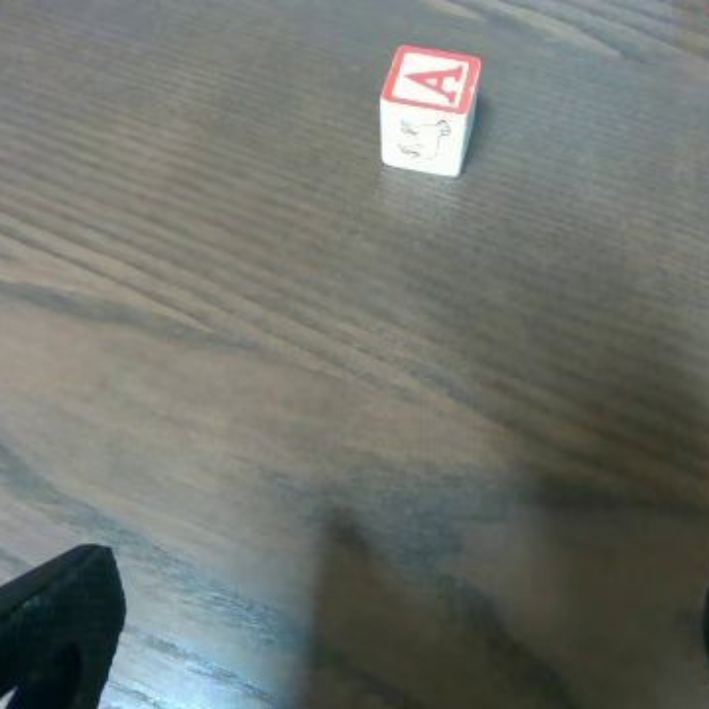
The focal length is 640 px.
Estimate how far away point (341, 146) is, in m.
0.246
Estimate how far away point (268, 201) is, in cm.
23.3
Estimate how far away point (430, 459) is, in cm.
19.1
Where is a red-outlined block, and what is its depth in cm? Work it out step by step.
Position in the image: (432, 79)
Endpoints: (390, 71), (475, 86)
Apparent size = √((475 - 390)² + (86 - 71)²) = 86 px
Real size ≈ 3.0 cm
Depth = focal length × real size / apparent size = 640 × 3.0 / 86 = 22.3 cm
